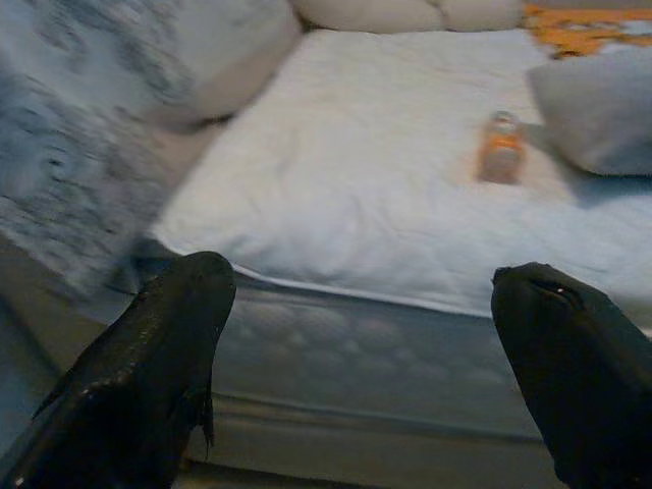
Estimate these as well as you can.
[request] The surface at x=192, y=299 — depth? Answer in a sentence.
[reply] From the lens, the surface at x=192, y=299 is about 7.6 centimeters away.
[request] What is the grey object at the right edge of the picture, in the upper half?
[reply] It is a grey pillow.
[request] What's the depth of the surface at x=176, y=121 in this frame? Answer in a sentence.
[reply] From the viewpoint of this photo, the surface at x=176, y=121 is 61.5 centimeters away.
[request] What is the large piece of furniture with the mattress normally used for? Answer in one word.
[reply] Sleeping
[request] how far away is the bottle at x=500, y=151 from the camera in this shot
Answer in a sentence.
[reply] The camera is separated from the bottle at x=500, y=151 by 54.5 centimeters.
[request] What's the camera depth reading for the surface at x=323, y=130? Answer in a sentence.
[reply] The distance between the lens and the surface at x=323, y=130 is 70.7 centimeters.
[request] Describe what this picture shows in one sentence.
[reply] Two dark gripper fingers are in front of a bed or couch with a white cover, with a small bottle and some cushions on it.
